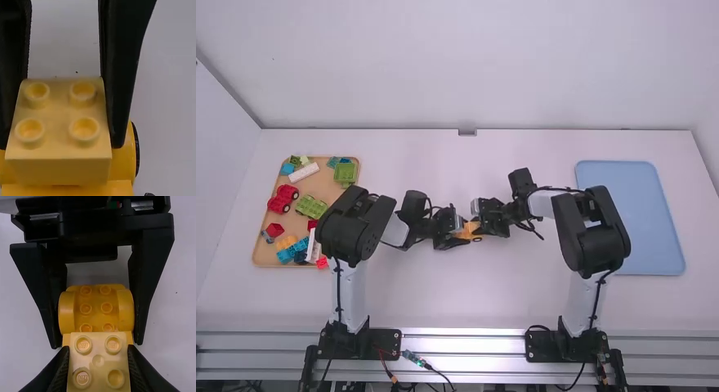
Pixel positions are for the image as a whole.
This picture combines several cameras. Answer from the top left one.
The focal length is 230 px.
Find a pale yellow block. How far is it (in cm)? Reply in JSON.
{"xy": [59, 168], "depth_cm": 7.7}
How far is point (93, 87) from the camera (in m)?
0.085
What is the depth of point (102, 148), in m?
0.075
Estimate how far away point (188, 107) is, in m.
0.137
